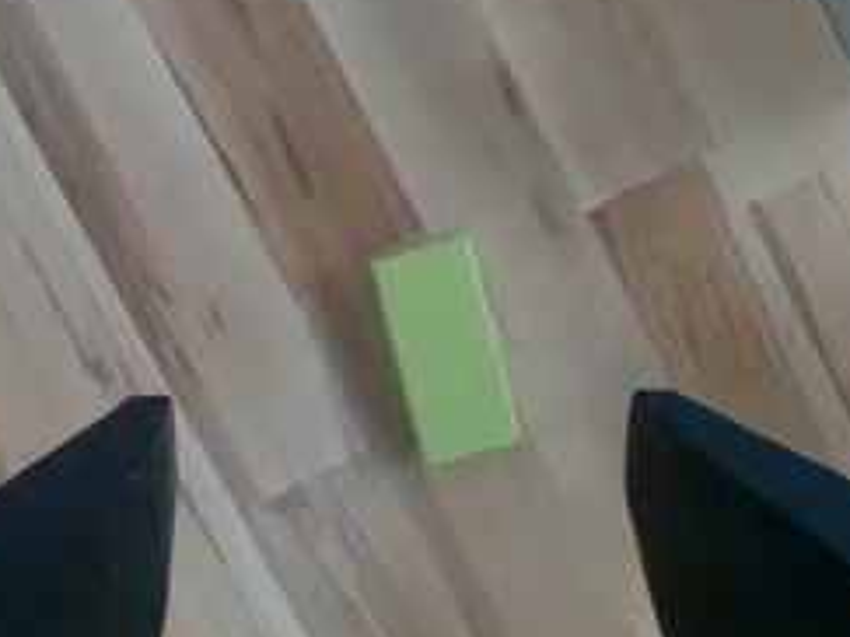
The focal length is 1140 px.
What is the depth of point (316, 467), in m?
0.338
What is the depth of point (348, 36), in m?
0.332
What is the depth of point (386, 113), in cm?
33.4
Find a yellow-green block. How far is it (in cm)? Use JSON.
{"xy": [445, 351], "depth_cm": 32.3}
